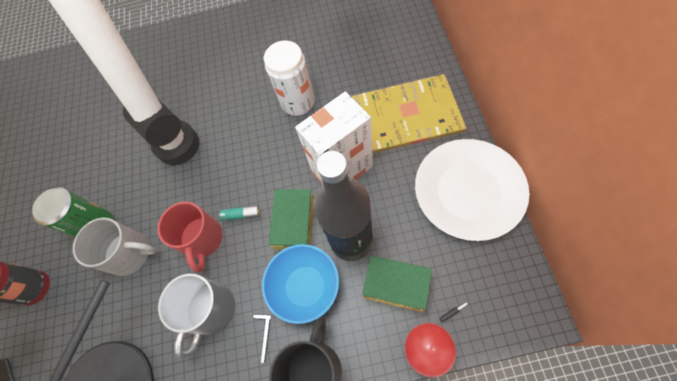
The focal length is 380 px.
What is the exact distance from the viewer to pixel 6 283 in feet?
2.02

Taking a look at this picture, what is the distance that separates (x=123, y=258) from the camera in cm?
64.5

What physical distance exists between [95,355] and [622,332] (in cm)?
79.6

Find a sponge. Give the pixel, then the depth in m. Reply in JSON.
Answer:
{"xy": [397, 283], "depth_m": 0.598}

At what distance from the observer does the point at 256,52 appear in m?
0.86

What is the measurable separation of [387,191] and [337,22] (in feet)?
1.43

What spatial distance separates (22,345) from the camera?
2.168 feet

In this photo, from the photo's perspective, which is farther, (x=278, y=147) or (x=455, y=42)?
(x=455, y=42)

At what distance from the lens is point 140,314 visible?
0.66m

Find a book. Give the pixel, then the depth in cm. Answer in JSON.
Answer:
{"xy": [411, 113], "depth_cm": 74.9}

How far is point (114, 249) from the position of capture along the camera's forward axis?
0.71 metres

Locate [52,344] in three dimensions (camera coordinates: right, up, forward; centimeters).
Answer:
(-49.3, -26.5, 65.6)

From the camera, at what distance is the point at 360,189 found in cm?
48.1

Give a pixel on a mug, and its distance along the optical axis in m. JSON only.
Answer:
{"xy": [187, 228], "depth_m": 0.710}

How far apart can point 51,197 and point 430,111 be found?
0.68m

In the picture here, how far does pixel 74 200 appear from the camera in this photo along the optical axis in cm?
63.5

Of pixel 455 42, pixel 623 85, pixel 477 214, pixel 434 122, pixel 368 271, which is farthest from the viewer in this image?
pixel 455 42

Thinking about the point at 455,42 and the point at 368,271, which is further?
the point at 455,42

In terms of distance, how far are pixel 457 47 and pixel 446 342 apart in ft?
2.04

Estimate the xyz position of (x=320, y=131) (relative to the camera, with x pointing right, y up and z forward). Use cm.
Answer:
(-2.7, 8.9, 56.9)

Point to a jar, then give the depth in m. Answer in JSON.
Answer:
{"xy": [289, 77], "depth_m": 0.675}
